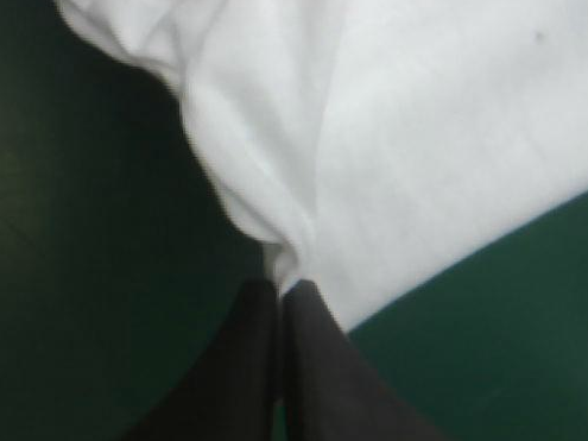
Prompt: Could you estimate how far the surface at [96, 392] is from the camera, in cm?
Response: 18.4 cm

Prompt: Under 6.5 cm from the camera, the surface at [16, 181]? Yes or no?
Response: no

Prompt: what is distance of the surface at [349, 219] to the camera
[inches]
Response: 6.6 in

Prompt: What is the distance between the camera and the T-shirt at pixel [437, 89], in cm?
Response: 16.4 cm

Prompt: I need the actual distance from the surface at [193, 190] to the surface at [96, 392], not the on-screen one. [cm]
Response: 7.1 cm

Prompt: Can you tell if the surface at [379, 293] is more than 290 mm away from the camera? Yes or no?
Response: no

